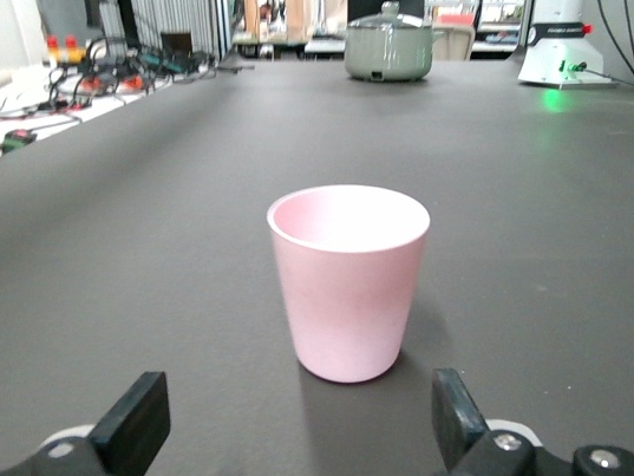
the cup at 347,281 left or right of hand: right
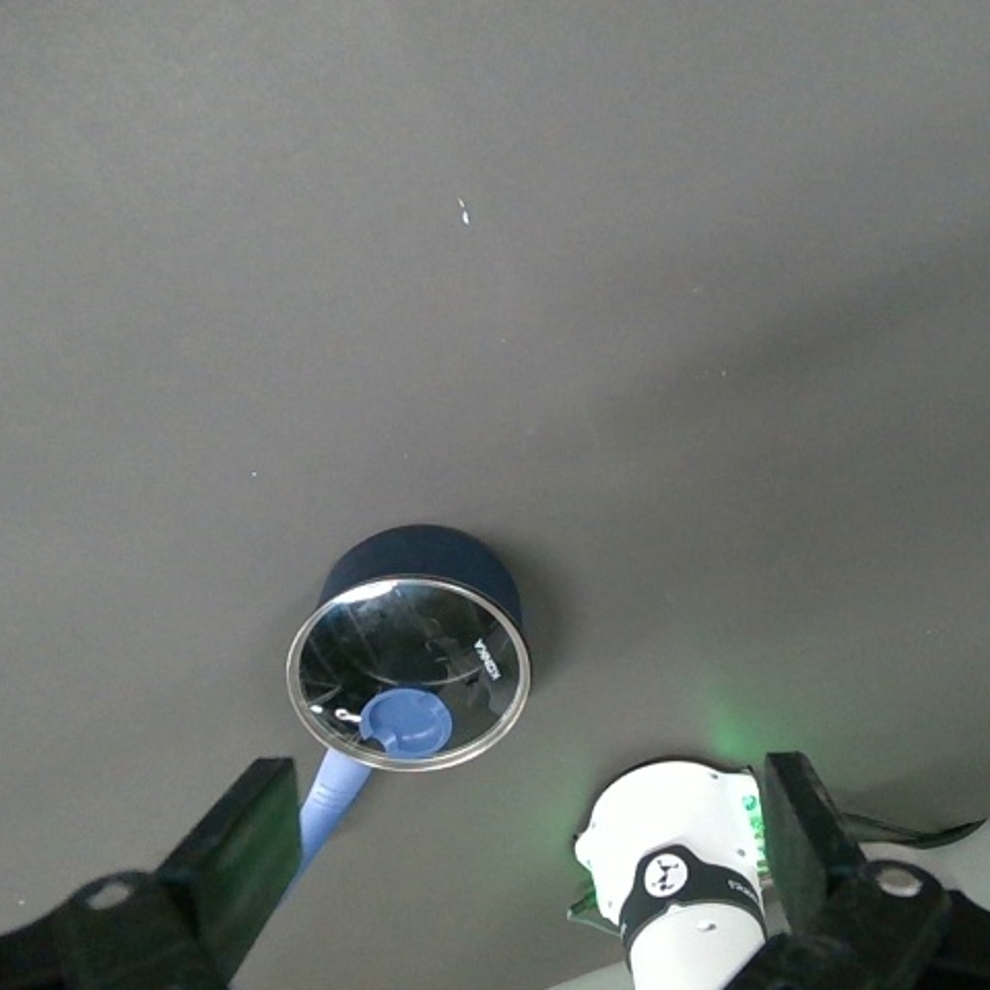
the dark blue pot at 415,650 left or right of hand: left
